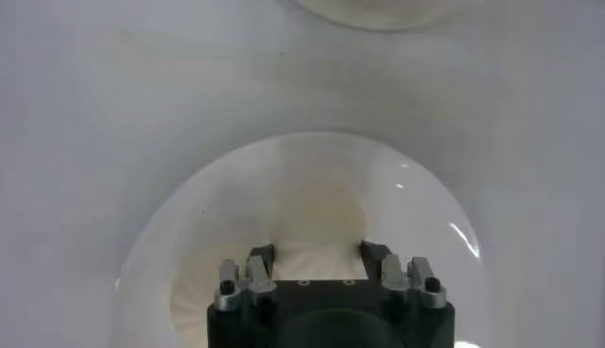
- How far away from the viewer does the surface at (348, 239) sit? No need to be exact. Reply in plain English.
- The camera is 270 mm from the surface at (348, 239).
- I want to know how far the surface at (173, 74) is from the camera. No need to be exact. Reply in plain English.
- About 246 mm.
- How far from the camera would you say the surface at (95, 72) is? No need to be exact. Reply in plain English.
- About 235 mm from the camera.
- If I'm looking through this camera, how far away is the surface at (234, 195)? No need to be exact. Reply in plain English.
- I'd estimate 241 mm.
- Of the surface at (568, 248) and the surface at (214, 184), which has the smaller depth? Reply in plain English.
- It looks like the surface at (214, 184) is nearer.
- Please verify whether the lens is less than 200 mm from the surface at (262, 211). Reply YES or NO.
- NO
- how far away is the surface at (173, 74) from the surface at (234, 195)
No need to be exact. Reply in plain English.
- approx 108 mm
